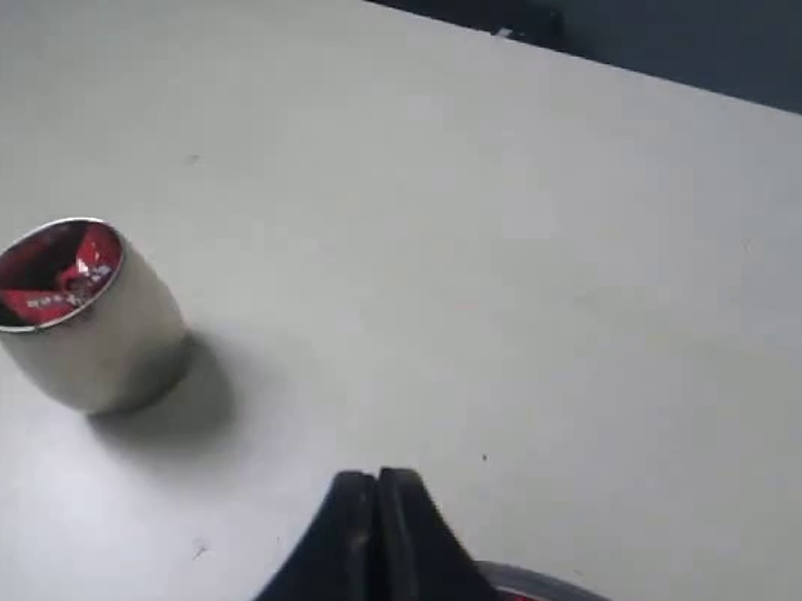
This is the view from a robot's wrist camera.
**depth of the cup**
30.8 cm.

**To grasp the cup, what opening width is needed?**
9.1 cm.

